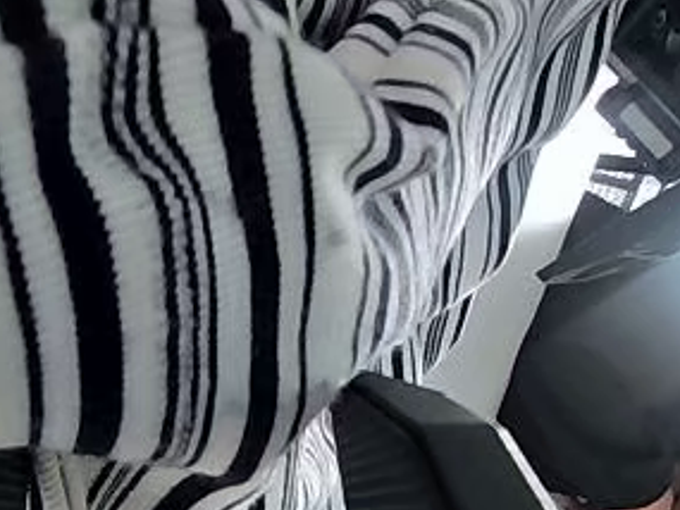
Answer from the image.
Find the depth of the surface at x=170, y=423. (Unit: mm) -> 73
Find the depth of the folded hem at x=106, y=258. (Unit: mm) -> 66
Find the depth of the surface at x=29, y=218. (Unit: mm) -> 61
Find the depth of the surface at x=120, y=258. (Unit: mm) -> 66
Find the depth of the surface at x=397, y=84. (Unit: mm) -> 126
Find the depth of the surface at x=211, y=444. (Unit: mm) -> 77
